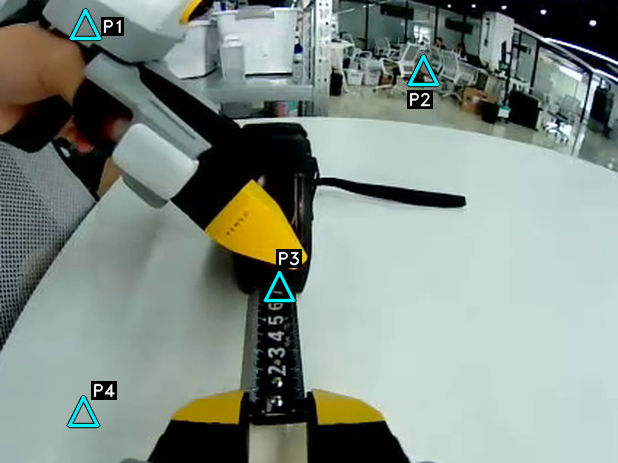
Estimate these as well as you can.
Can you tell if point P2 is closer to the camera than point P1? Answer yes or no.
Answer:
No.
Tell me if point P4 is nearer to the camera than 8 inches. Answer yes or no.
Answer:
Yes.
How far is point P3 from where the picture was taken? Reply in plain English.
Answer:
6.7 inches or so.
